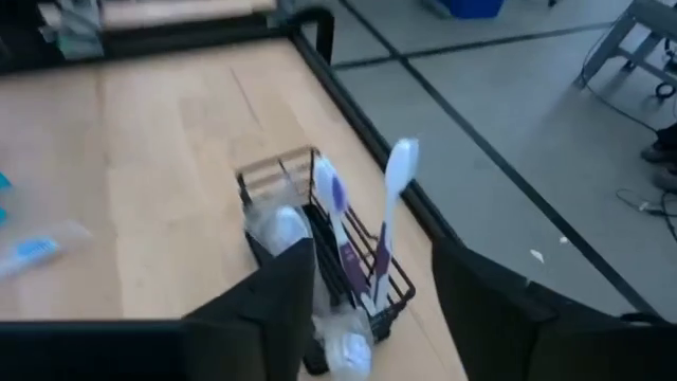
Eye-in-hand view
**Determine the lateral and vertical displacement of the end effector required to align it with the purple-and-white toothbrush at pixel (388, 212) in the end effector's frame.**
19 mm to the right, then 30 mm down.

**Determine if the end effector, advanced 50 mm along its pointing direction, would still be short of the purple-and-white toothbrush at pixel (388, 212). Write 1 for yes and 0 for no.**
1

